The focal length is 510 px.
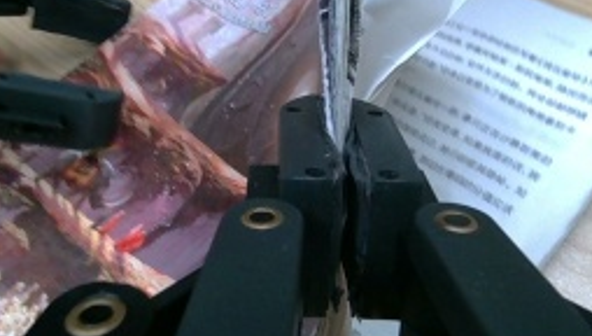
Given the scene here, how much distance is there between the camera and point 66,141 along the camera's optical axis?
0.546 ft

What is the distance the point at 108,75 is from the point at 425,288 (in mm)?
171

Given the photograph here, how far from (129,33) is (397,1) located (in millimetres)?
135

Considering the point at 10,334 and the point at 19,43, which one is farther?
the point at 19,43

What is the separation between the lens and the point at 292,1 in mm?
205

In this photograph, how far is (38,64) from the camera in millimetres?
226

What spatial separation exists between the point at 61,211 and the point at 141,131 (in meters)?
0.038

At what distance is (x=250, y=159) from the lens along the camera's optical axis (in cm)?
17.0

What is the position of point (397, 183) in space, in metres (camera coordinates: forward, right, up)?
(0.077, 0.015, -0.002)

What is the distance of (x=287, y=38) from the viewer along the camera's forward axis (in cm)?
19.4

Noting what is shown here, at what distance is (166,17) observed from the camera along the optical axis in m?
0.212

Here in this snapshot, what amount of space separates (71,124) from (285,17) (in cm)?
9.1

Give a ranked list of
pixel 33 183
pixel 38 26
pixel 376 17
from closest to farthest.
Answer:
pixel 376 17 < pixel 33 183 < pixel 38 26

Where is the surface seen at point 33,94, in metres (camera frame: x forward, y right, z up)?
(0.155, -0.082, 0.023)

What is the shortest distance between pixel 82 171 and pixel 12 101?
0.118ft

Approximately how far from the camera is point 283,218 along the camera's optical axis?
0.070 metres

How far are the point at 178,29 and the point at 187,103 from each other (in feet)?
0.134

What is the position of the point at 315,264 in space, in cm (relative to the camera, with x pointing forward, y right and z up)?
(8.1, 0.3, -1.5)

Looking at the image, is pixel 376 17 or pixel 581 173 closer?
pixel 376 17

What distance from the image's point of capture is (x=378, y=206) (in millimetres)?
78

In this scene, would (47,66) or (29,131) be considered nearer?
(29,131)

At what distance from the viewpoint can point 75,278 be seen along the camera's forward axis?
16.1 cm

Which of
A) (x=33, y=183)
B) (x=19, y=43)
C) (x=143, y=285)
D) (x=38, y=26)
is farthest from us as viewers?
(x=19, y=43)
